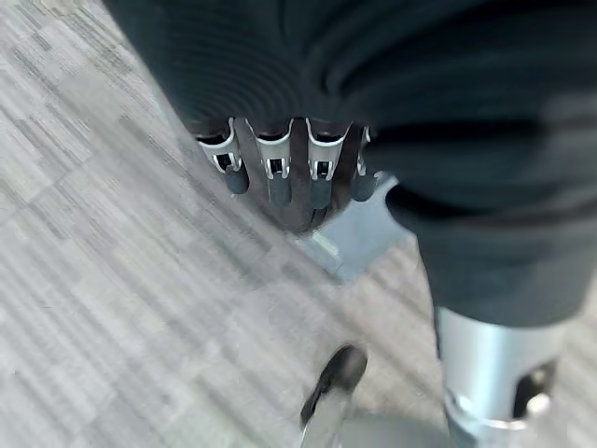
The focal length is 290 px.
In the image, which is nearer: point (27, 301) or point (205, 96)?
point (205, 96)

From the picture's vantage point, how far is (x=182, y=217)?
26.32 inches

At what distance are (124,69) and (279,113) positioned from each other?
3.141ft

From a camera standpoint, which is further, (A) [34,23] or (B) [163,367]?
(A) [34,23]

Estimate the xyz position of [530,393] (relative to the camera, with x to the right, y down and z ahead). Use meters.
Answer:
(0.054, 0.037, 0.069)

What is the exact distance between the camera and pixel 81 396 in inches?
22.32

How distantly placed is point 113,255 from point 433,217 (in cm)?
73.4

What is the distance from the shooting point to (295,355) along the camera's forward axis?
0.59 meters

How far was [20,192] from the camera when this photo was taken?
0.68m

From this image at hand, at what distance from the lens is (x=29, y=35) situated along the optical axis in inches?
31.76

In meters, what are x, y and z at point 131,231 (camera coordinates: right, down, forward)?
(-0.389, -0.021, 0.657)

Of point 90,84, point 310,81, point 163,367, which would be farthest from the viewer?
point 90,84

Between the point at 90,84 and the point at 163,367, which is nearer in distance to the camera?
the point at 163,367

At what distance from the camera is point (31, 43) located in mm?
798

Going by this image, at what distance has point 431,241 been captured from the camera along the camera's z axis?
0.06 metres

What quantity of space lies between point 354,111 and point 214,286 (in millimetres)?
614

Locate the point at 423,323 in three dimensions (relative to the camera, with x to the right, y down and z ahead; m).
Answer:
(0.253, 0.177, 0.616)

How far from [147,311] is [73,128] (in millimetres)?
509

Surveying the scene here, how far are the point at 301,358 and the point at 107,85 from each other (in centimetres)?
84.5

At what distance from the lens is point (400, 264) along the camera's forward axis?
2.143 ft

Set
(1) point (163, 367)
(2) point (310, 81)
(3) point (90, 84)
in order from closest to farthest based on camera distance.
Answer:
(2) point (310, 81), (1) point (163, 367), (3) point (90, 84)

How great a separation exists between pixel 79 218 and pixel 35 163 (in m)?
0.19

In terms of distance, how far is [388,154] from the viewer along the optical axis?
61 millimetres
